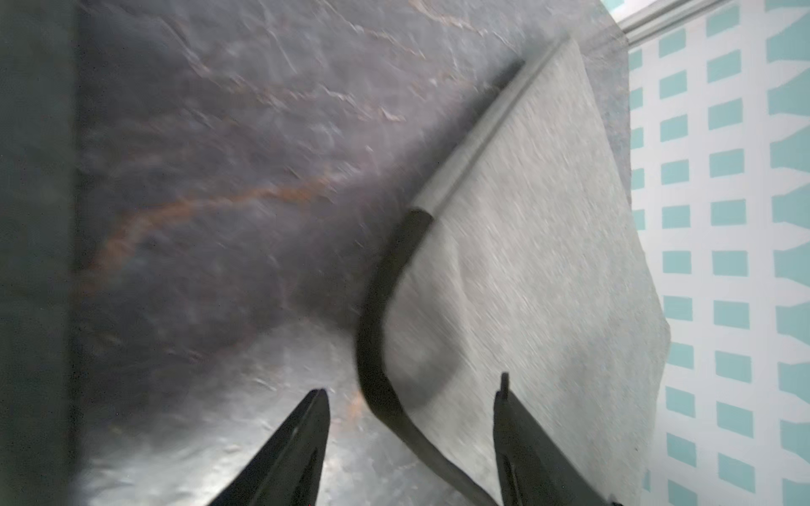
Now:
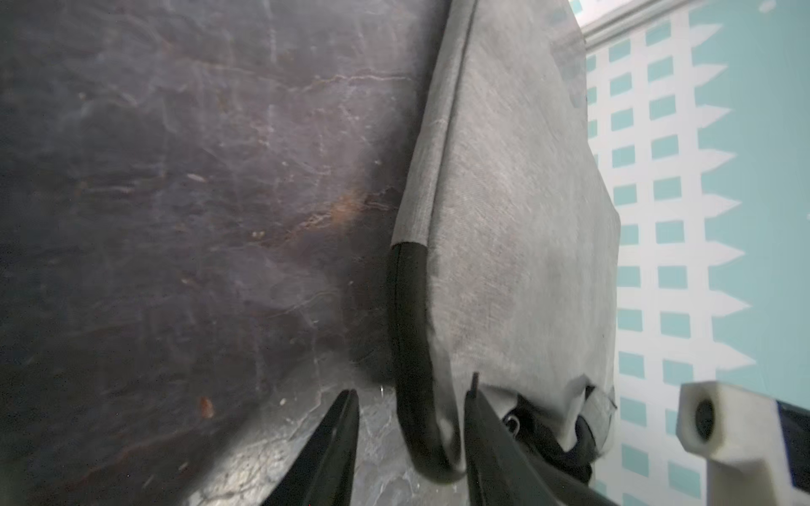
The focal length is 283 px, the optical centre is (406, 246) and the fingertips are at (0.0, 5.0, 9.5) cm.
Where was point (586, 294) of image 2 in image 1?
[616, 386]
